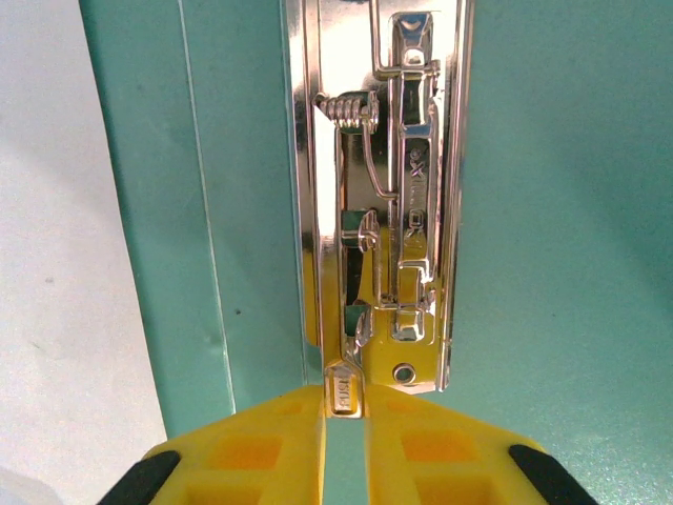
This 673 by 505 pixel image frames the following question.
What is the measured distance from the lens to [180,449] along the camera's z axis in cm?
6.4

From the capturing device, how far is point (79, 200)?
0.092m

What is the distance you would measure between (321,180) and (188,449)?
2.04 inches

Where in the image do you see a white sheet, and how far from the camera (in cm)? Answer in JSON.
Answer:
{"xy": [52, 264], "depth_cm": 9.8}

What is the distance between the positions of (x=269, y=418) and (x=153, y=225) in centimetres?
5.1

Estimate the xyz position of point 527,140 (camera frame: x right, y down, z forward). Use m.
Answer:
(0.040, -0.023, 0.086)

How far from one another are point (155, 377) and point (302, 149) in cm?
7.1

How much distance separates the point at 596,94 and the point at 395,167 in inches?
1.76

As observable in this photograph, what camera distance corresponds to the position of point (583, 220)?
0.091 m

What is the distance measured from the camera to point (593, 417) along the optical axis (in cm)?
10.7

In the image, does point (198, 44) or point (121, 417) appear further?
point (121, 417)

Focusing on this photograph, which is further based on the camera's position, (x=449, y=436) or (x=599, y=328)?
(x=599, y=328)

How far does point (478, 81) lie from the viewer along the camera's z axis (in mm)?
83

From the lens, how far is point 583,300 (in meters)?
0.097

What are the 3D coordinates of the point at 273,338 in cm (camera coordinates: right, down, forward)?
(-1.6, 2.1, 10.2)

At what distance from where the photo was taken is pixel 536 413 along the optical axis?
0.351ft

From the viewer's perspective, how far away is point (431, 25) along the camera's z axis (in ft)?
0.238
